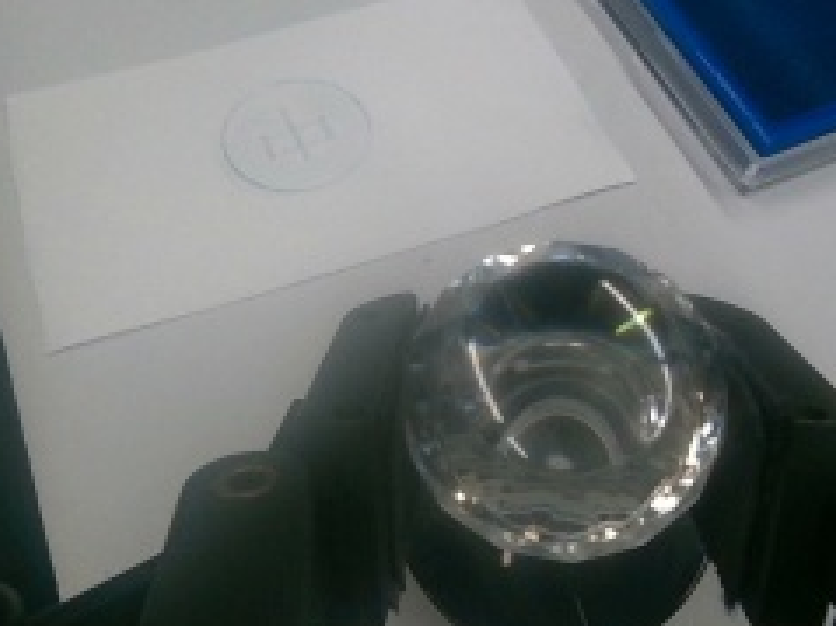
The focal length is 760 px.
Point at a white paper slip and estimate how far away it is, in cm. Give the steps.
Pixel: (236, 169)
Edge pixels: (26, 225), (570, 80)
Size in pixels = √((570 - 26)² + (225 - 80)²) = 563 px
Physical size ≈ 14.8 cm
Depth = focal length · physical size / size in pixels = 760 · 14.8 / 563 = 20.0 cm
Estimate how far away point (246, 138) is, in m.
0.202
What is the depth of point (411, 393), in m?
0.089
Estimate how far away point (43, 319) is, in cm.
17.6
